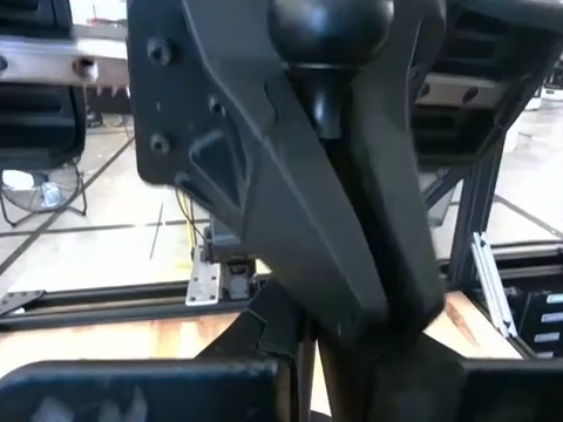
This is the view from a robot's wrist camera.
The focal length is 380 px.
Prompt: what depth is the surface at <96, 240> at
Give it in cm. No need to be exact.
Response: About 258cm from the camera.

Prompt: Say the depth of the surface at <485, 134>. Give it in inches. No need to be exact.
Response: Around 6in.

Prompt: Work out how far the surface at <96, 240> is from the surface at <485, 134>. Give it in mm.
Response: About 2795mm, straight-line.

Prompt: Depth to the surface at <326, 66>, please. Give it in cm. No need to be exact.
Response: That's 8cm.

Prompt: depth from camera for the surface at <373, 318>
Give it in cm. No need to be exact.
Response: Estimated at 6cm.

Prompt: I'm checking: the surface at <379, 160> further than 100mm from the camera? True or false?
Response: False.

